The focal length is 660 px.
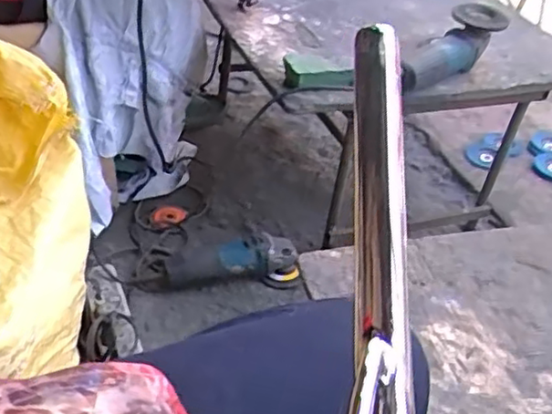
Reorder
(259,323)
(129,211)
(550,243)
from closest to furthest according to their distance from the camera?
(259,323) < (550,243) < (129,211)

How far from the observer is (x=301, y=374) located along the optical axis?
1.225ft

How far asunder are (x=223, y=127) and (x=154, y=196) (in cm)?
34.7

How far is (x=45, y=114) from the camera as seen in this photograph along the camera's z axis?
3.266ft

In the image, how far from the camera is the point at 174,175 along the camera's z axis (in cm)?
147.6

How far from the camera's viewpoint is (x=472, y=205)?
55.48 inches

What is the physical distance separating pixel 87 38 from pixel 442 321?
81.9 centimetres

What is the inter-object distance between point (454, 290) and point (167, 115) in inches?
32.25

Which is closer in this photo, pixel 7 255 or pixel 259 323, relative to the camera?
pixel 259 323

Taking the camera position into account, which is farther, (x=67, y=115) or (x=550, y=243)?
(x=67, y=115)

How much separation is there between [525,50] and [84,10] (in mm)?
820

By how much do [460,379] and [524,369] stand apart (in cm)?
6.1

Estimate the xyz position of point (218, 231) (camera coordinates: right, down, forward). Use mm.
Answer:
(-122, 51, 1382)

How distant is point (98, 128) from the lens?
1.214 metres

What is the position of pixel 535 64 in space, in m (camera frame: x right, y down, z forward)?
(0.474, -0.262, 1.216)

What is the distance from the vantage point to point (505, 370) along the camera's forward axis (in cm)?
58.3

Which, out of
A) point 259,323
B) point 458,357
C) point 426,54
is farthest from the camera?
point 426,54

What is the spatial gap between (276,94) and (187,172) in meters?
0.481

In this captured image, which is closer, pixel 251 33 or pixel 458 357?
pixel 458 357

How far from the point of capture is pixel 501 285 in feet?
2.199

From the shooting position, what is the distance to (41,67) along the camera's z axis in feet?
3.373

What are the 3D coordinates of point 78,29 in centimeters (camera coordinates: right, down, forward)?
(-34.7, -31.2, 114.4)

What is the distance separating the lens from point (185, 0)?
1.285 m
